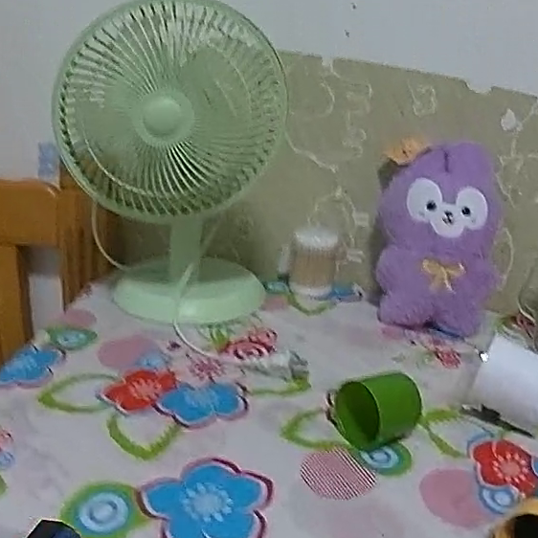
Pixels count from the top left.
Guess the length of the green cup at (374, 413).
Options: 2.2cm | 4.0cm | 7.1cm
7.1cm
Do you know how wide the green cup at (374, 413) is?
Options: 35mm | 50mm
50mm
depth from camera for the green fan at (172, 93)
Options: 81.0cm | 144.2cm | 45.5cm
45.5cm
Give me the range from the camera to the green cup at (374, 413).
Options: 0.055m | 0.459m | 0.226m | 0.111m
0.459m
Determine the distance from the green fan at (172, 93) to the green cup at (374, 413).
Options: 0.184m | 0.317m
0.317m
